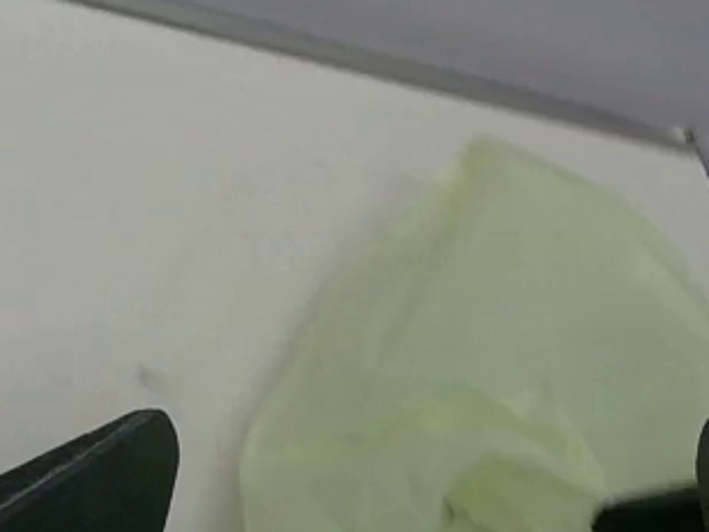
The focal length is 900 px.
Is it the case that the point at <196, 468> lies farther from the camera than the point at <337, 139>? Format: JSON

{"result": false}

Which is at less depth: the point at <288, 424> or the point at <56, 31>? Format: JSON

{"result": "point at <288, 424>"}

Compute the depth of the point at <346, 201> in camera coordinates. I need it in cm. Format: JSON

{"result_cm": 64.6}

